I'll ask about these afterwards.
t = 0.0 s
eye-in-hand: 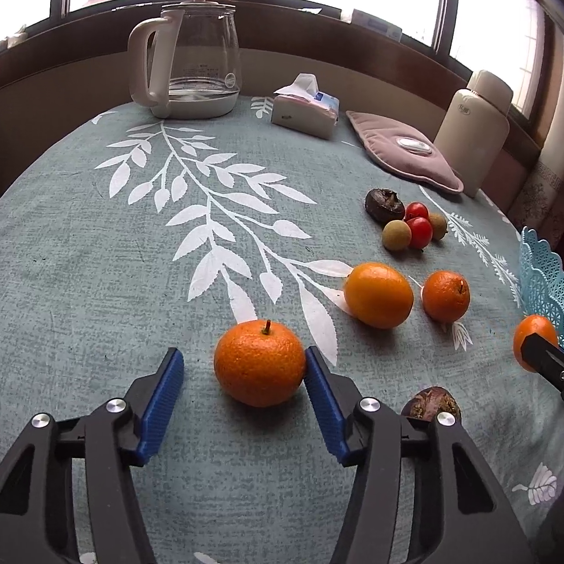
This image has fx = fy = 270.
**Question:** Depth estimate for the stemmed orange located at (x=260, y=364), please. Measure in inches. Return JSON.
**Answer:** {"result_in": 4.0}

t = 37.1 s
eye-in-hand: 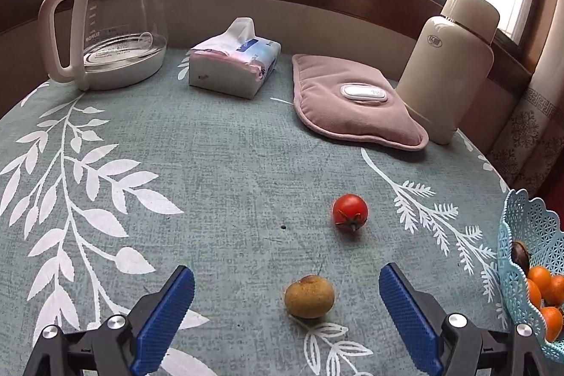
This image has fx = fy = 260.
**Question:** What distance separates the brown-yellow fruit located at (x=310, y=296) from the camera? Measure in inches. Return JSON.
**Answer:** {"result_in": 5.3}

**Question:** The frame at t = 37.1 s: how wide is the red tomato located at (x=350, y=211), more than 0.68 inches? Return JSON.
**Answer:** {"result": true}

